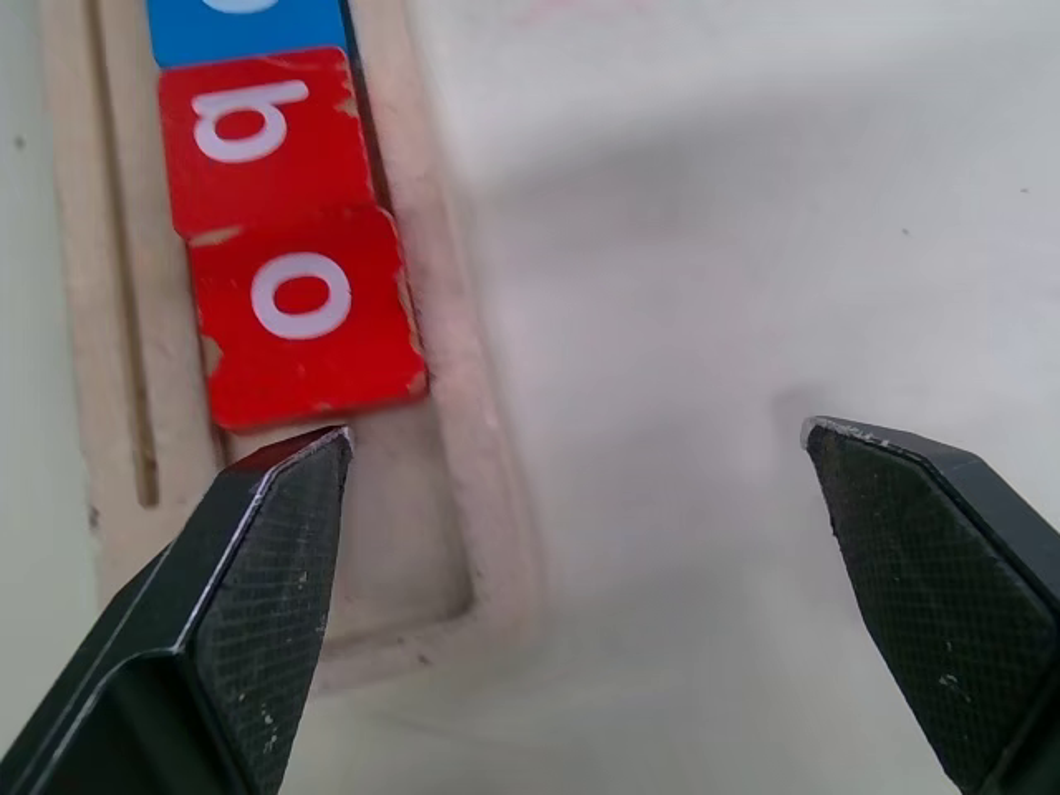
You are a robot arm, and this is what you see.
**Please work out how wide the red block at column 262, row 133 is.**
3.1 cm

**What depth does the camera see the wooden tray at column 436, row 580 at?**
9.5 cm

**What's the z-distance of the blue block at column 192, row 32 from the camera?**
10.7 cm

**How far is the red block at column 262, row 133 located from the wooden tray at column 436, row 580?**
7.6 cm

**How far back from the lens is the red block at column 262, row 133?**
10.4 cm

